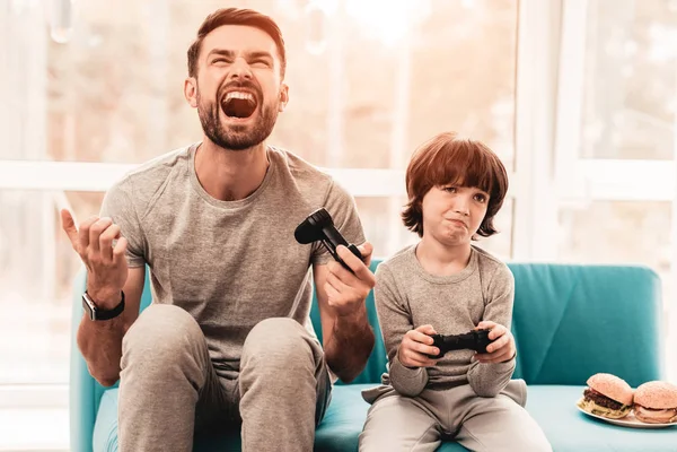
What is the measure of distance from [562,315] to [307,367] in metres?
1.06

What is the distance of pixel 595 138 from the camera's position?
2.88 meters

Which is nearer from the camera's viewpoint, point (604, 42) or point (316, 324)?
point (316, 324)

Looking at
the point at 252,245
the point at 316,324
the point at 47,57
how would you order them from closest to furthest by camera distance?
the point at 252,245
the point at 316,324
the point at 47,57

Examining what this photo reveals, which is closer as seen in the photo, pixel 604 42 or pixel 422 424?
pixel 422 424

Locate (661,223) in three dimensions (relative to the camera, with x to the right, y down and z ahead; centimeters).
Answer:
(117, -1, 294)

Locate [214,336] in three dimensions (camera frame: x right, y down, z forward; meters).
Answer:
(-0.27, 0.24, 1.79)

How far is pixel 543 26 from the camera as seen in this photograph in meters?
2.85

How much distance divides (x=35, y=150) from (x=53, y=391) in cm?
80

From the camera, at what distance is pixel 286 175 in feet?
6.06

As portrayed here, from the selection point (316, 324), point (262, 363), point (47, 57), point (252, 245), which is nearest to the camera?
point (262, 363)

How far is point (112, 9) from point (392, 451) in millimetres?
1748

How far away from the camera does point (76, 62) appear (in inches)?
104

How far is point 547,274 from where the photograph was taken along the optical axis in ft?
7.68

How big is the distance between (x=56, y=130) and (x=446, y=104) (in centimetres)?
132

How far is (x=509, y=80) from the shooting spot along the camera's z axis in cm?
292

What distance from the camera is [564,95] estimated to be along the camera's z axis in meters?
2.85

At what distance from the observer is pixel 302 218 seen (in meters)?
1.80

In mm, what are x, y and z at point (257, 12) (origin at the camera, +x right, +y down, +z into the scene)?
(-179, -472, 1798)

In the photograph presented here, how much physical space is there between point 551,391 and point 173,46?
1597 millimetres

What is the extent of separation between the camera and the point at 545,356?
7.49 ft

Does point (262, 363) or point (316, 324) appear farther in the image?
point (316, 324)

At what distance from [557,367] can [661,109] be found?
1.15m
